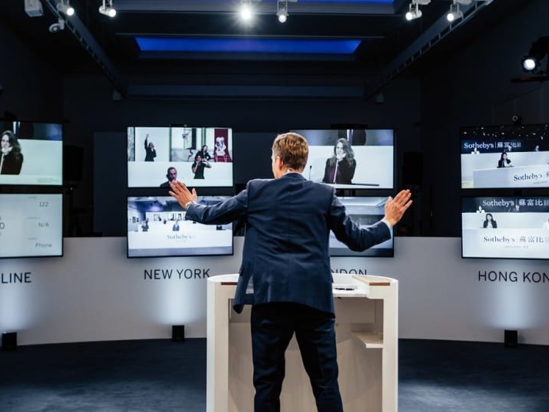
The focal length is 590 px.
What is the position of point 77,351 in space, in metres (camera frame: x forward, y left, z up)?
(5.49, 1.83, -1.35)

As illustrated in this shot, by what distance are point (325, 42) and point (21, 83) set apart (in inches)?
200

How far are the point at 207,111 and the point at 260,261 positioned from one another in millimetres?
9939

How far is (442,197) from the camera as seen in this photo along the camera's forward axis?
11.0 m

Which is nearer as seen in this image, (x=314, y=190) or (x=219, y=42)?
(x=314, y=190)

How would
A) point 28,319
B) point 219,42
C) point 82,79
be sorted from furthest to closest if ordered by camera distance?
point 82,79, point 219,42, point 28,319

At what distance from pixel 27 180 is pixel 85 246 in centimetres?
85

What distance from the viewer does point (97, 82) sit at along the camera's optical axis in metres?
12.0

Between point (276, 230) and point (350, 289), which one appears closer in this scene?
point (276, 230)

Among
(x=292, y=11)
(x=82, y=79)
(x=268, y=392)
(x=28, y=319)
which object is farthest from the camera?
(x=82, y=79)

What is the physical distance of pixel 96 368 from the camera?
15.9 ft

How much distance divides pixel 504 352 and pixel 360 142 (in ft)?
7.93

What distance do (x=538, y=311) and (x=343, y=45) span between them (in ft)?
20.1

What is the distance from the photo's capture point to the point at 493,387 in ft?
14.3

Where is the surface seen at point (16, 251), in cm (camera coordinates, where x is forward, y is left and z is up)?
(551, 241, -43)

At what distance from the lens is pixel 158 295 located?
5.95 meters

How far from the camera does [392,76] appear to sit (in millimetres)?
9833

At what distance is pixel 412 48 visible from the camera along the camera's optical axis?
877 centimetres

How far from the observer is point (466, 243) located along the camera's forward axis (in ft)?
19.2

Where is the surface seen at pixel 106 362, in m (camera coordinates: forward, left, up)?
(5.06, 1.45, -1.34)

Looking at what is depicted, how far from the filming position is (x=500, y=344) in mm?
5856

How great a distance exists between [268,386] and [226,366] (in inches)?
17.4

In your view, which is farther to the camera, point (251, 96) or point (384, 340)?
point (251, 96)
